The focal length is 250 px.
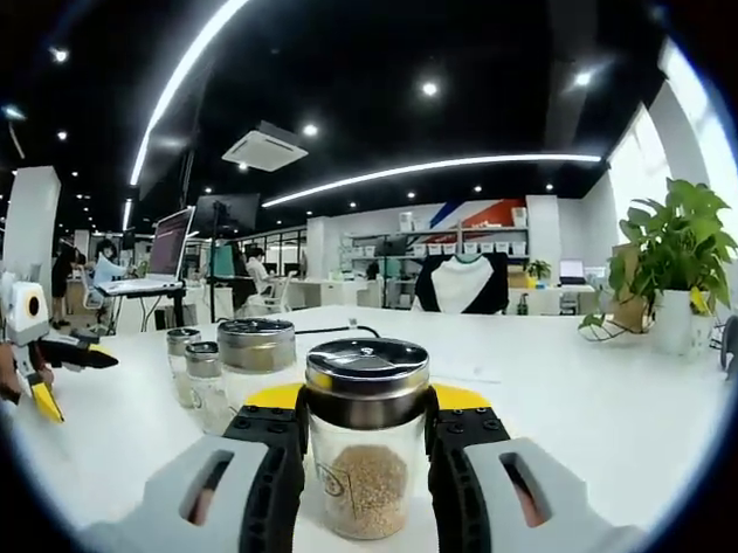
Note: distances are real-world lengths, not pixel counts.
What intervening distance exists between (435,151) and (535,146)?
5.592 feet

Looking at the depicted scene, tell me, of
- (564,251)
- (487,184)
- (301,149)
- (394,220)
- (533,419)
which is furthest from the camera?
(394,220)

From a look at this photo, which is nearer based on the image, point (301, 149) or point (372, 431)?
point (372, 431)

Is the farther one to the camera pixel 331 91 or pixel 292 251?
pixel 292 251

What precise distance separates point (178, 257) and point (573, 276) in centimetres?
326.2

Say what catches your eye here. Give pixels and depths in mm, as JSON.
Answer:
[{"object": "seasoning bottle", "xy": [367, 446], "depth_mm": 79}]

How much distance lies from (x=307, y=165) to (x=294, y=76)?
216.8 centimetres

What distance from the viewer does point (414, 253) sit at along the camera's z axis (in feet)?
17.416

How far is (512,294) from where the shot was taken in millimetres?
2303

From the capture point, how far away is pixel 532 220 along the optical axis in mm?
3986

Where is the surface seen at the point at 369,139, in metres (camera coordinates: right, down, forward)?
(0.002, -2.019, 3.247)

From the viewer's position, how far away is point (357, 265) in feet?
19.085

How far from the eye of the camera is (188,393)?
0.196 meters

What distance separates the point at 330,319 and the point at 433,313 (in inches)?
15.32

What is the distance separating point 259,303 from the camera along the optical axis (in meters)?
2.221

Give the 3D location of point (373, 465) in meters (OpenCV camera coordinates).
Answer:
(0.002, 0.077, 0.079)

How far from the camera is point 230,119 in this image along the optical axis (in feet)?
7.492

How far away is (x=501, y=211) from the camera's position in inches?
176.20
